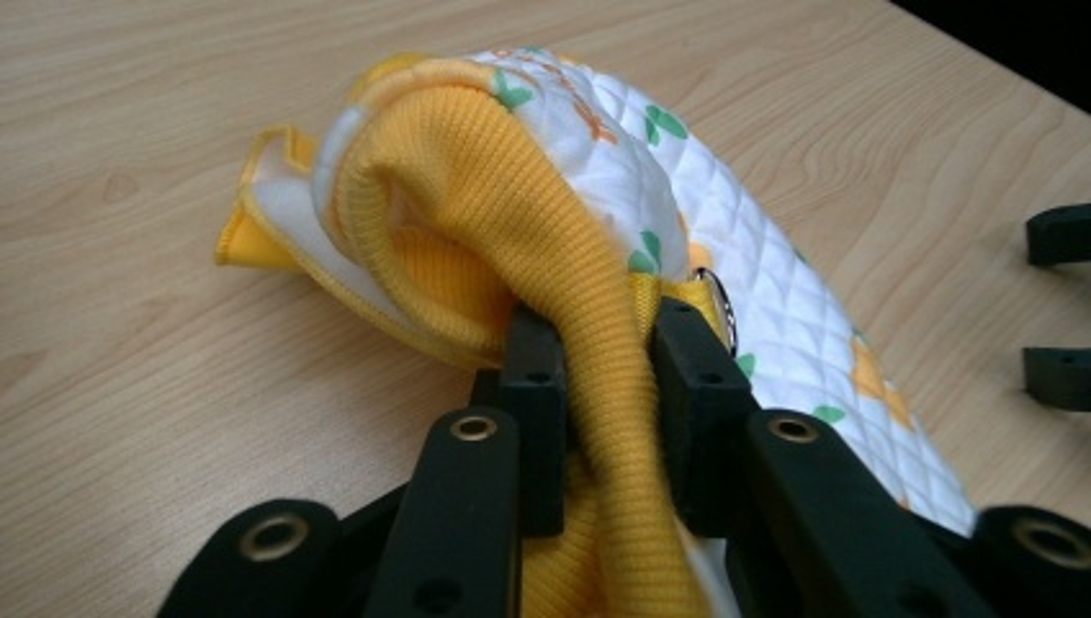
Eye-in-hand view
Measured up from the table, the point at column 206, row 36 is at 0.00 m.
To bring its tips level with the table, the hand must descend 0.06 m.
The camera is 0.16 m above the table.
